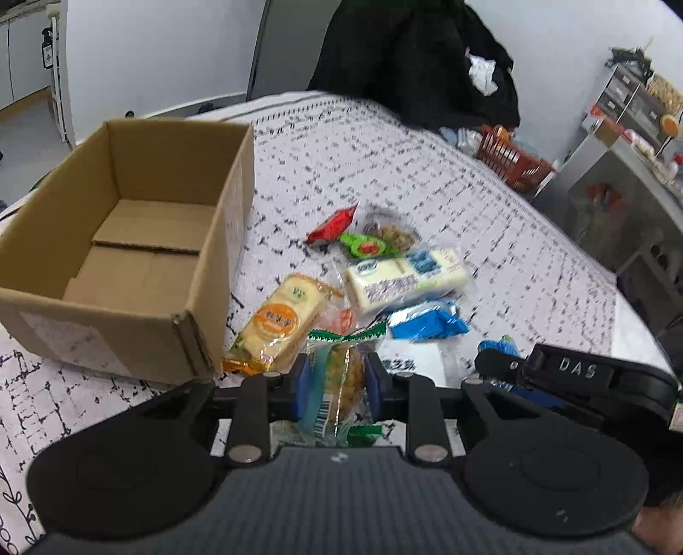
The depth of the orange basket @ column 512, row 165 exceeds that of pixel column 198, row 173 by 22.9cm.
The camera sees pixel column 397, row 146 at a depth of 43.9cm.
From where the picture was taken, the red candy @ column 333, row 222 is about 28.2cm away.
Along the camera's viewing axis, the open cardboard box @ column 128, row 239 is 23.3cm out.
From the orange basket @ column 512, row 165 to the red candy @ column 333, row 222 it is 40.8cm.
